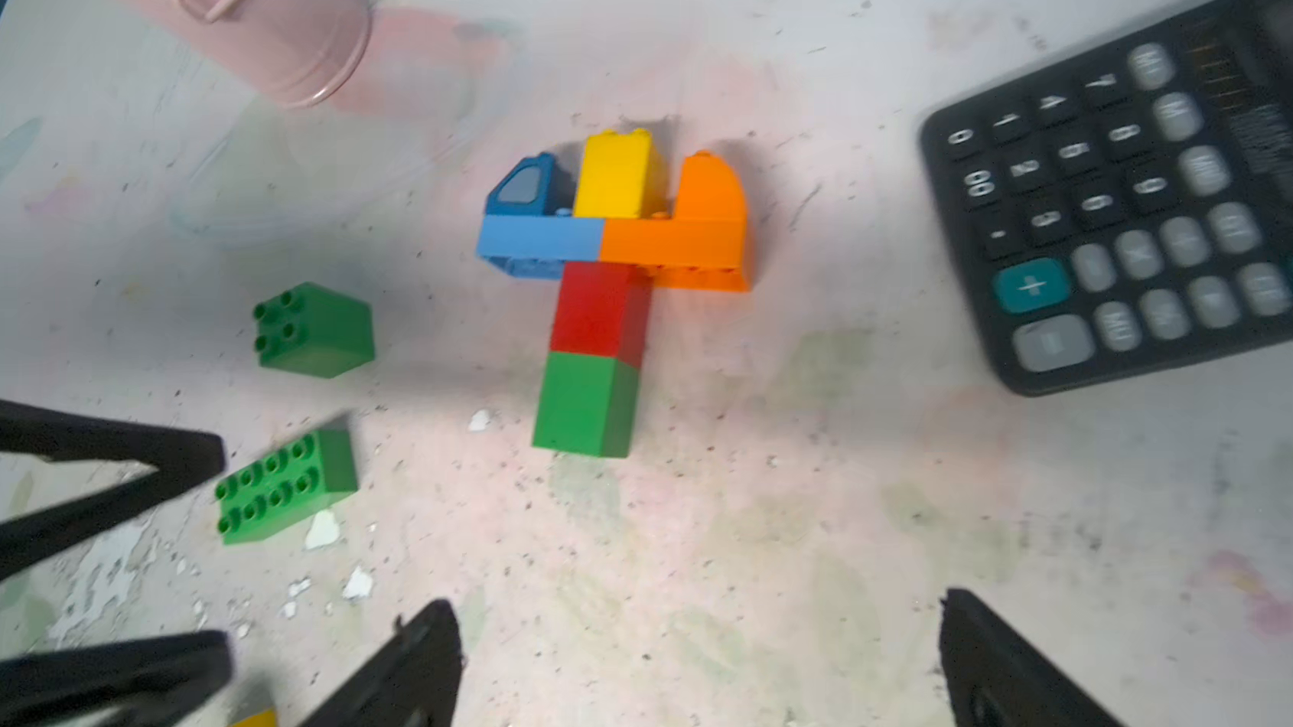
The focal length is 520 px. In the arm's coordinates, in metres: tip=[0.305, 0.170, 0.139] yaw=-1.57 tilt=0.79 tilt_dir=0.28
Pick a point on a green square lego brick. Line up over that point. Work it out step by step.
Green square lego brick: at (590, 386)
Going straight down, the gripper lands at: (772, 544)
Offset right in the image ≈ -0.070 m
Offset up in the image ≈ 0.058 m
Image right, in the arm's axes = (cos(yaw), sin(yaw)) = (cos(-1.57), sin(-1.57)) = (0.001, -1.000)
Image up, in the arm's axes = (-sin(yaw), cos(yaw)) = (1.000, 0.001)
Move = offset right * image right + offset up * image up = -0.070 * (0.001, -1.000) + 0.058 * (1.000, 0.001) = (0.058, 0.070) m
New position = tip + move = (0.305, 0.170) + (0.058, 0.070) = (0.363, 0.240) m
Distance to move = sqrt(0.058^2 + 0.070^2) = 0.091 m
Lined up before the move (within 0.02 m)? 0.091 >= 0.02, so no
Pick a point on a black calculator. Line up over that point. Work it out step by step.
Black calculator: at (1177, 185)
Going straight down, the gripper lands at: (772, 544)
Offset right in the image ≈ 0.154 m
Offset up in the image ≈ 0.122 m
Image right, in the arm's axes = (cos(yaw), sin(yaw)) = (cos(-1.57), sin(-1.57)) = (0.001, -1.000)
Image up, in the arm's axes = (-sin(yaw), cos(yaw)) = (1.000, 0.001)
Move = offset right * image right + offset up * image up = 0.154 * (0.001, -1.000) + 0.122 * (1.000, 0.001) = (0.122, -0.154) m
New position = tip + move = (0.305, 0.170) + (0.122, -0.154) = (0.427, 0.016) m
Distance to move = sqrt(0.122^2 + (-0.154)^2) = 0.196 m
Lined up before the move (within 0.02 m)? 0.196 >= 0.02, so no
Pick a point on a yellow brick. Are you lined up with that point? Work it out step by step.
Yellow brick: at (626, 176)
Going straight down, the gripper lands at: (772, 544)
Offset right in the image ≈ -0.058 m
Offset up in the image ≈ 0.149 m
Image right, in the arm's axes = (cos(yaw), sin(yaw)) = (cos(-1.57), sin(-1.57)) = (0.001, -1.000)
Image up, in the arm's axes = (-sin(yaw), cos(yaw)) = (1.000, 0.001)
Move = offset right * image right + offset up * image up = -0.058 * (0.001, -1.000) + 0.149 * (1.000, 0.001) = (0.149, 0.058) m
New position = tip + move = (0.305, 0.170) + (0.149, 0.058) = (0.454, 0.228) m
Distance to move = sqrt(0.149^2 + 0.058^2) = 0.160 m
Lined up (within 0.02 m)? 0.160 >= 0.02, so no
